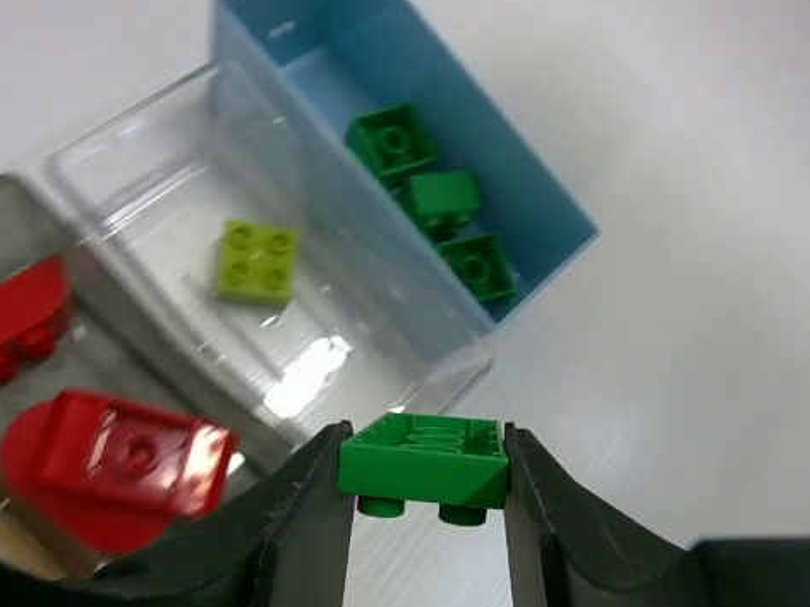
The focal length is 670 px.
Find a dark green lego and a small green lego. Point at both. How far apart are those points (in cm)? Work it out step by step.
Dark green lego: pixel (476, 259), depth ≈ 32.5 cm
Small green lego: pixel (258, 254), depth ≈ 28.9 cm
Difference in the image plane ≈ 9.5 cm
Depth difference = 32.5 - 28.9 = 3.6 cm
Straight-line distance = sqrt(difference in the image plane^2 + depth difference^2) = sqrt(9.5^2 + 3.6^2) = 10.2 cm
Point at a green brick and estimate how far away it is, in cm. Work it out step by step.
Pixel: (441, 203)
Opposite edges: (439, 174), (445, 241)
Size in pixels = sqrt((445 - 439)^2 + (241 - 174)^2) = 67 px
True size ≈ 3.2 cm
Depth = focal length * true size / size in pixels = 670 * 3.2 / 67 = 32.0 cm
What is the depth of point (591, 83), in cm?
41.0
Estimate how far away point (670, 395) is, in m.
0.384
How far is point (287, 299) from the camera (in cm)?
29.5
